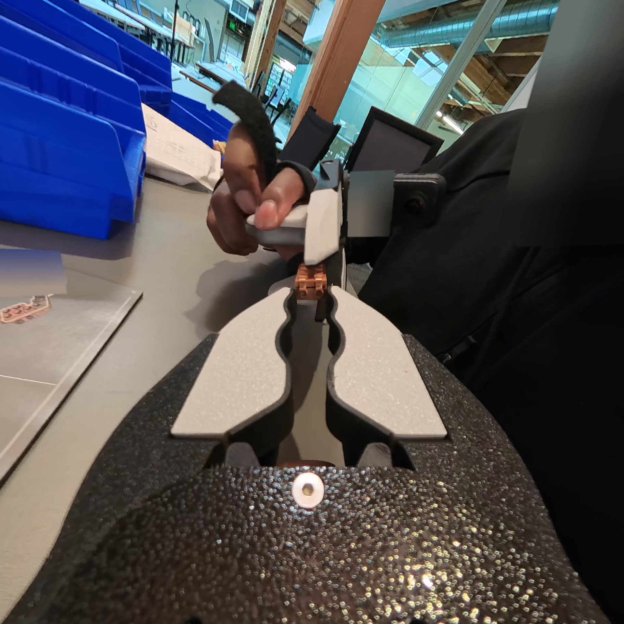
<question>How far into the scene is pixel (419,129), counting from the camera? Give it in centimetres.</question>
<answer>76.3 centimetres</answer>
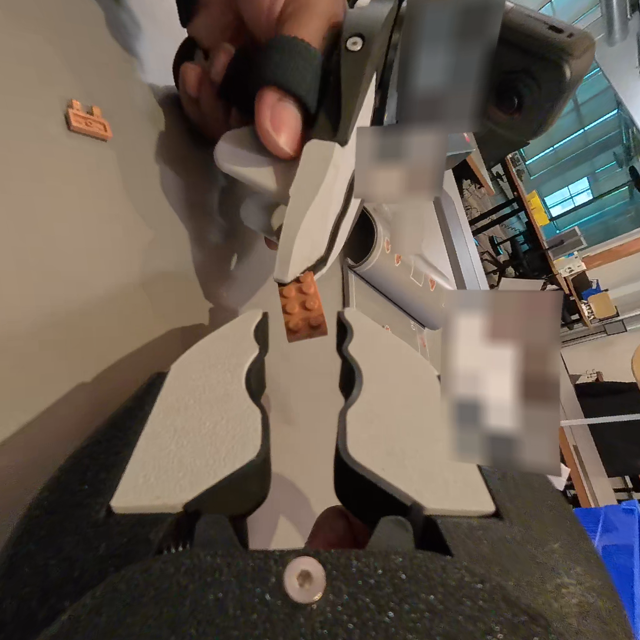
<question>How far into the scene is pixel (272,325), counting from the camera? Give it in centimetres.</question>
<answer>20.3 centimetres</answer>
